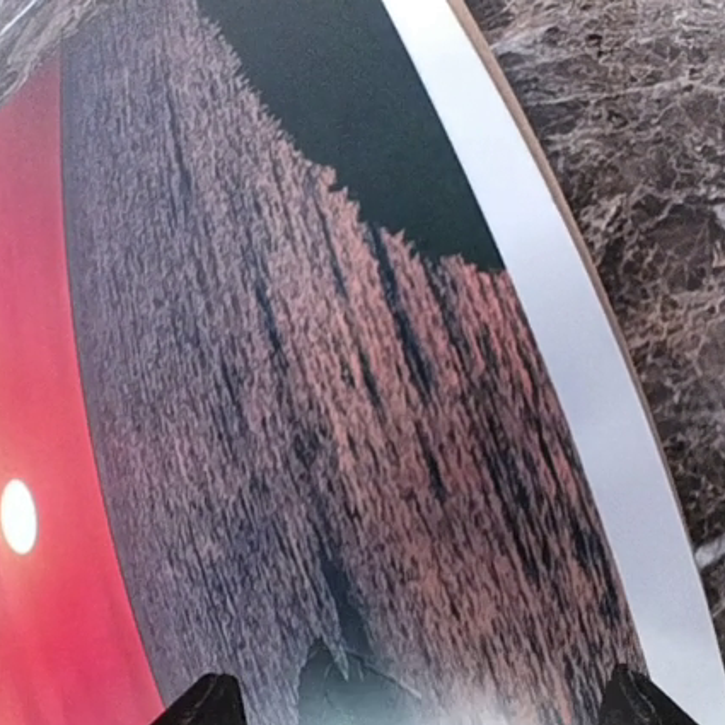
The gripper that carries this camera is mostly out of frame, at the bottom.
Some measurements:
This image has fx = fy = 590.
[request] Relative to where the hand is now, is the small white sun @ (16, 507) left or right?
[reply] Left.
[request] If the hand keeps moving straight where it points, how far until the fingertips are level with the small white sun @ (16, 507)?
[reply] 0.080 metres.
